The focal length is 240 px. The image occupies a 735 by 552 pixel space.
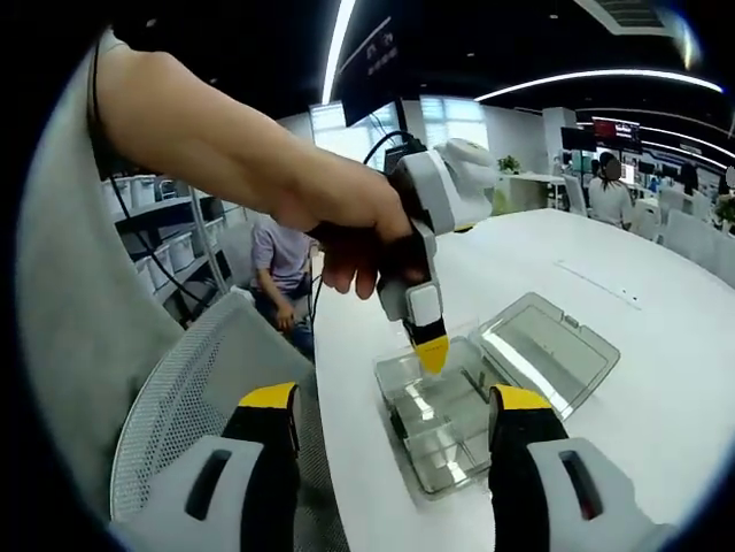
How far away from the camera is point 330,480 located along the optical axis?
19.3 cm

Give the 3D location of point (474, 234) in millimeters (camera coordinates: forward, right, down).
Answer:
(797, 306, -162)

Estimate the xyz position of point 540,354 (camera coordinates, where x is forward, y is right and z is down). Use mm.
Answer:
(227, 174, 84)

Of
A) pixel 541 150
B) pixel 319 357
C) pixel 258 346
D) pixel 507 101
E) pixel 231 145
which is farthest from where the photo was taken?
pixel 541 150

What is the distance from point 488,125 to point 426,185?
17.617 ft

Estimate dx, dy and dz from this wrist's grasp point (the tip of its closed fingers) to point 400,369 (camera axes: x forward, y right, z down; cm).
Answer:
(14.8, 0.4, 5.1)

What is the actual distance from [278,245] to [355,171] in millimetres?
1152

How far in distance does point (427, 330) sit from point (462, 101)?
207.64 inches

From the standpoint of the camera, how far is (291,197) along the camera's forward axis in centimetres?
14.5

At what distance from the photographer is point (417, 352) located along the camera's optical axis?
197 mm

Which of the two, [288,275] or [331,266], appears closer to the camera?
[331,266]

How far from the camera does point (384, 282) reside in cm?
18.8

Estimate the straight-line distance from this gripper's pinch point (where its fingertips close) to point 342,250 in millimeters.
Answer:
108

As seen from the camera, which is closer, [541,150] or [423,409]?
[423,409]

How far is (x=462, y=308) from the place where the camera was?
1.375 feet

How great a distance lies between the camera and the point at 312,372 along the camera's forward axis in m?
0.34

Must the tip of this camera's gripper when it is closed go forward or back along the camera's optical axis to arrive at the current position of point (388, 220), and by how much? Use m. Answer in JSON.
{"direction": "forward", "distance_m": 0.031}

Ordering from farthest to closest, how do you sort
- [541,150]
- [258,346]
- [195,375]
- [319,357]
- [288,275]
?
[541,150] > [288,275] > [319,357] > [258,346] > [195,375]

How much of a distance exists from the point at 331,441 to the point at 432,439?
0.366 feet

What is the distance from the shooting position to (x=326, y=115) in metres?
3.42

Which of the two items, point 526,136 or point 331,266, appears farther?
point 526,136

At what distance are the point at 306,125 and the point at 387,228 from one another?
4.47 meters

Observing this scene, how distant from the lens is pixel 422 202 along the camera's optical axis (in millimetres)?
159

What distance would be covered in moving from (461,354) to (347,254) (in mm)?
196

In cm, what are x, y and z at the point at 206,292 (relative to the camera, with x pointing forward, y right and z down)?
(190.8, -179.1, 12.0)

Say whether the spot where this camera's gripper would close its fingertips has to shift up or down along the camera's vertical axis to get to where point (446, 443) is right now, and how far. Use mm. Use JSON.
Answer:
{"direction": "down", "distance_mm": 111}

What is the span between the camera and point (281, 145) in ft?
0.41
